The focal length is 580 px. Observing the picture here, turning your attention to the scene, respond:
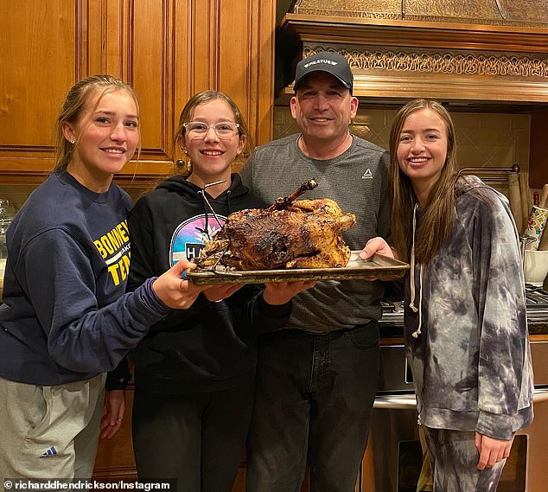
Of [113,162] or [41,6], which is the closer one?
[113,162]

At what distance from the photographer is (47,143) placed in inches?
77.1

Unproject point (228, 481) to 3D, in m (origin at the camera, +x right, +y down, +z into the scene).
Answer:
(-0.11, 0.58, 1.44)

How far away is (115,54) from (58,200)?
0.93 metres

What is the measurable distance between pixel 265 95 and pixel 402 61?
474mm

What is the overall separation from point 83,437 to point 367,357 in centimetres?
73

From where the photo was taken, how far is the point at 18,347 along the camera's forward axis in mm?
1218

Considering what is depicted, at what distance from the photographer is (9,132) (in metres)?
1.93

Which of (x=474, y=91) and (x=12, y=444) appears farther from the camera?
(x=474, y=91)

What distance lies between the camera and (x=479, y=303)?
1.37m

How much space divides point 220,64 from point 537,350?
4.52ft

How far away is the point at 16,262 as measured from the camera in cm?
118

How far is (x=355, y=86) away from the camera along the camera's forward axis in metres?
1.90

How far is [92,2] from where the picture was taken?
191cm

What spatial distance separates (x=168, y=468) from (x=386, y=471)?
75 cm

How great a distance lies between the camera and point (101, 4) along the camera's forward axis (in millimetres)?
1911

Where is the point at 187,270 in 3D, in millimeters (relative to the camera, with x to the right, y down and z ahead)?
(-161, 45, 1090)

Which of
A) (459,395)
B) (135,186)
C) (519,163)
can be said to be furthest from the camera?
(519,163)

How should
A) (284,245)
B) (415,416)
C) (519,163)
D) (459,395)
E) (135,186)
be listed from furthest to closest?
(519,163) > (135,186) > (415,416) > (459,395) > (284,245)

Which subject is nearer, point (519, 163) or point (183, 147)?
point (183, 147)

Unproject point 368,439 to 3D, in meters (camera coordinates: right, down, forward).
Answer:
(0.29, 0.59, 1.77)

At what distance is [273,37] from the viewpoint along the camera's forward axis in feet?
6.57

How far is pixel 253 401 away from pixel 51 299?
23.7 inches
